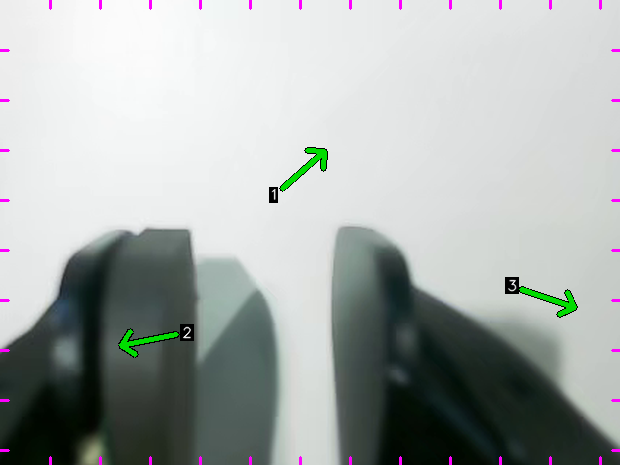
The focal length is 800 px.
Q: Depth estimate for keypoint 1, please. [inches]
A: 5.7
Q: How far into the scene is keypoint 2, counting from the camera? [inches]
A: 3.3
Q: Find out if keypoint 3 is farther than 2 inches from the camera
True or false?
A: True
